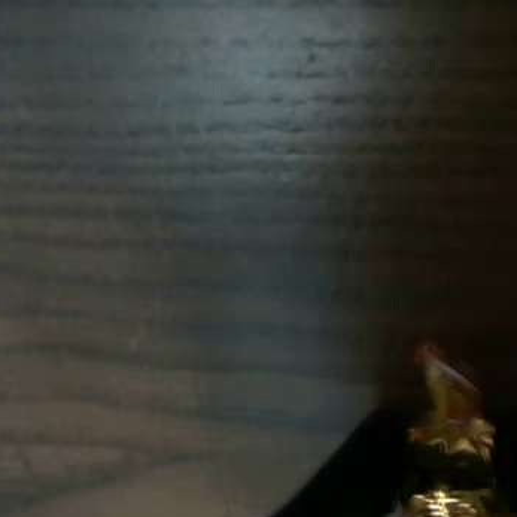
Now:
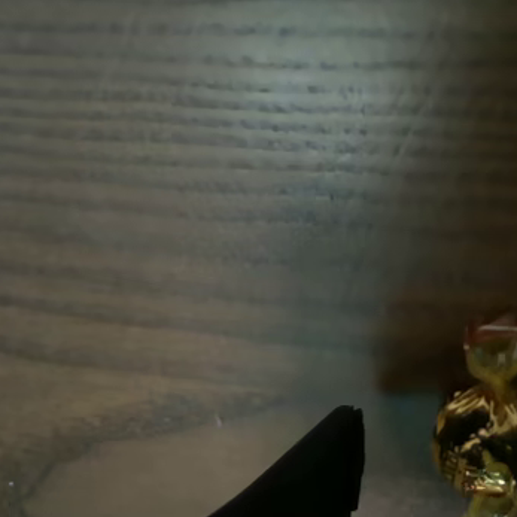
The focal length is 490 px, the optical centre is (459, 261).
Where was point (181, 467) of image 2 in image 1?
out of view
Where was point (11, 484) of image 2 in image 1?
out of view
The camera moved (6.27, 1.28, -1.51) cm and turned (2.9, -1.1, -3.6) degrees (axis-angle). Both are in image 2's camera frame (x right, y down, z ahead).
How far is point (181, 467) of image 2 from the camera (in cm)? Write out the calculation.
Same point in image 1: out of view, so can't triangulate
Depth by eye ~ 11.5 cm
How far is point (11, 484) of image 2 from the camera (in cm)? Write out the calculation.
Same point in image 1: out of view, so can't triangulate
Depth by eye ~ 11.9 cm
